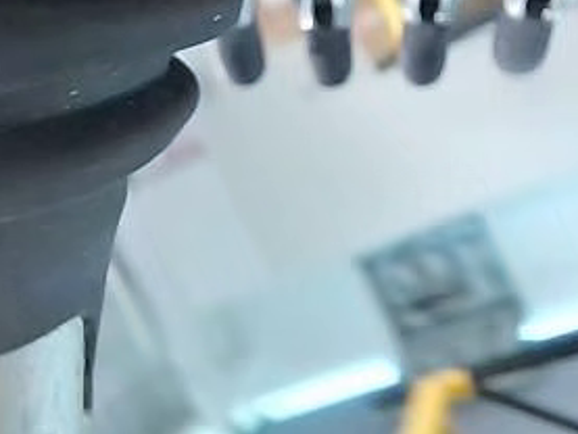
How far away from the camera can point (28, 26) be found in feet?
0.17

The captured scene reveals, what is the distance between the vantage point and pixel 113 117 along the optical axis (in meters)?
0.07

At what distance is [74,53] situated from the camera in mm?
56

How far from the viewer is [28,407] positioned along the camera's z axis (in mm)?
99

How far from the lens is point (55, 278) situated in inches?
3.46

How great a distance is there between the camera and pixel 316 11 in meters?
0.15

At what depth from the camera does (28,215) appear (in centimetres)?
7.5
